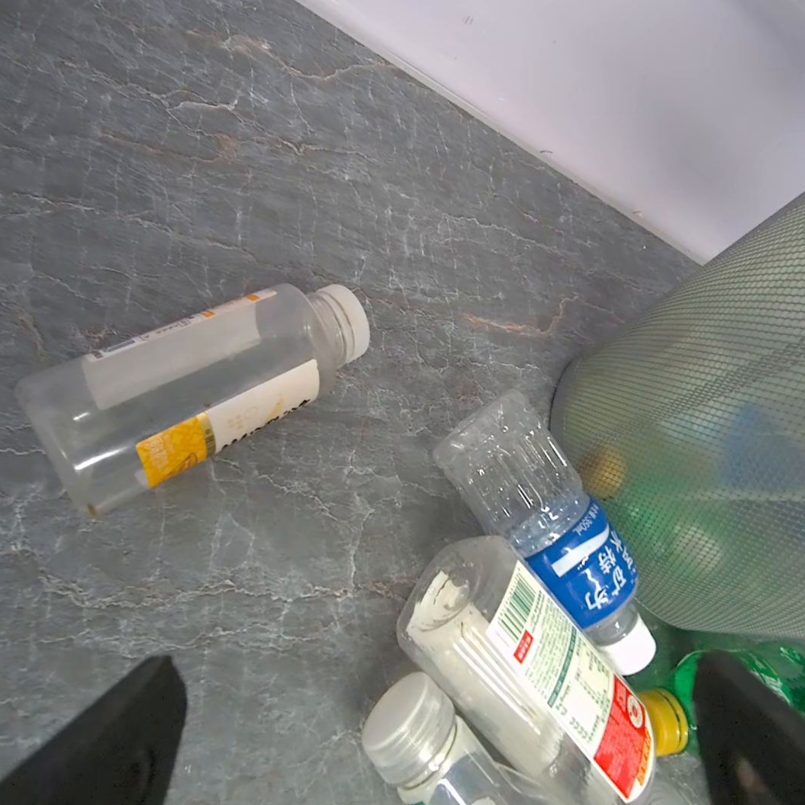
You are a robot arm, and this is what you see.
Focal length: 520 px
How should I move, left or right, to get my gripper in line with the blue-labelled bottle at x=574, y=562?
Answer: right
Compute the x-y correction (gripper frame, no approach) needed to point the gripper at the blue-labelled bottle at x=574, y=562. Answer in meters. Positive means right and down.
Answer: 0.080, 0.109
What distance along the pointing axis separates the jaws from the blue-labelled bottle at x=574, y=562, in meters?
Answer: 0.144
